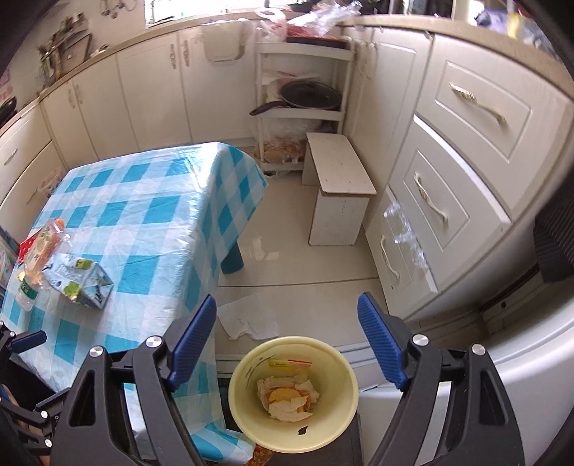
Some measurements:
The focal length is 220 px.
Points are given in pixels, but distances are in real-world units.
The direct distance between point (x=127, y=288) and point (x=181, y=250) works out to 8.8 cm.
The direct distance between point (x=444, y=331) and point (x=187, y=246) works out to 82.3 cm.
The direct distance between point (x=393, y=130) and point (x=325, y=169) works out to 24.4 cm.
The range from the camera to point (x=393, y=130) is 48.6 cm.
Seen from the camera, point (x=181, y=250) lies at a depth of 24.9 cm.
